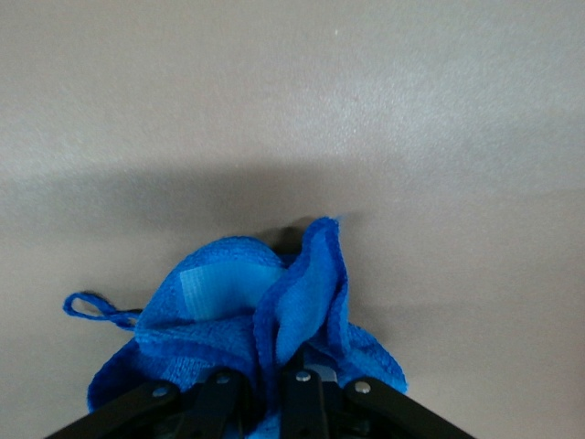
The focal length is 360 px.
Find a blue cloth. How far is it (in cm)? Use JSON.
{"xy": [239, 305], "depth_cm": 13.6}
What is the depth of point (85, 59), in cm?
14.5
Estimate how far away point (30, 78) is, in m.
0.15
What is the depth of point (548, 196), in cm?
14.8
